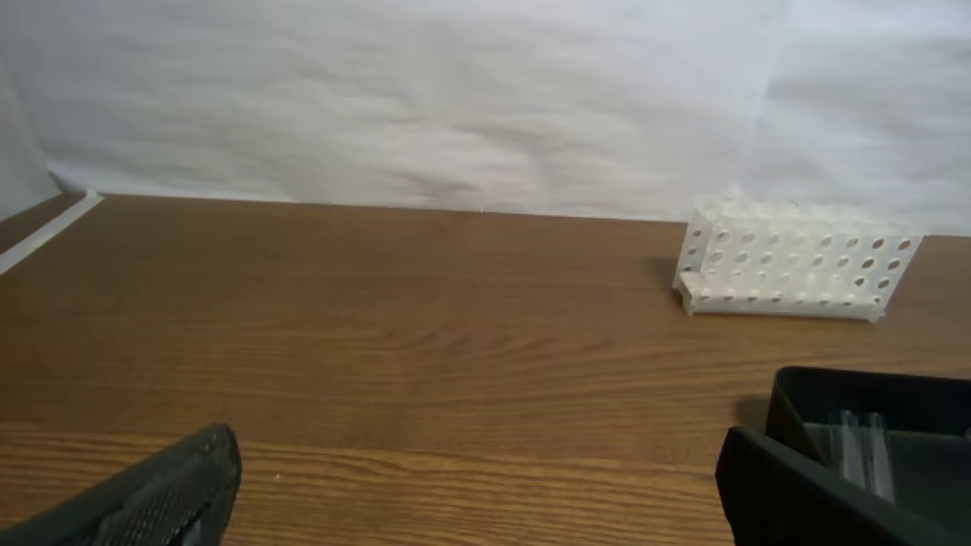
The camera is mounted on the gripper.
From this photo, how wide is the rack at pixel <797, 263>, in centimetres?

Best guess: 10 cm.

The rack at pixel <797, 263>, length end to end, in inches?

Roughly 8 in at its longest.

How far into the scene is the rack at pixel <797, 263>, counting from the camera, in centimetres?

It's roughly 44 cm from the lens.

